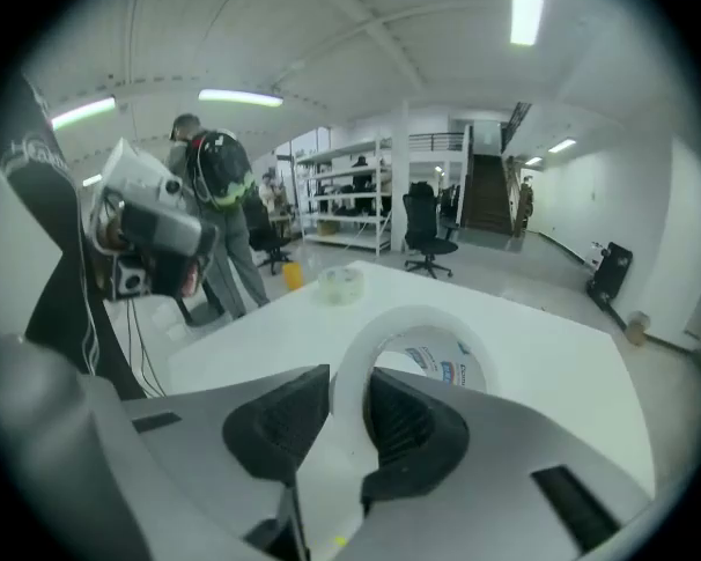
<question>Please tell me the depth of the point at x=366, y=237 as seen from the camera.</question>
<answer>293.0 cm</answer>
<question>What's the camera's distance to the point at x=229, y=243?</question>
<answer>99.2 cm</answer>
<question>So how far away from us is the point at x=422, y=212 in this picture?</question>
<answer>178.4 cm</answer>
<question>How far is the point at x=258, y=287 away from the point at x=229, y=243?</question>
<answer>37.9 cm</answer>
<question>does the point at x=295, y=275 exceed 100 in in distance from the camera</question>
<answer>no</answer>
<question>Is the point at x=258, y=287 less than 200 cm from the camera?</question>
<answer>yes</answer>
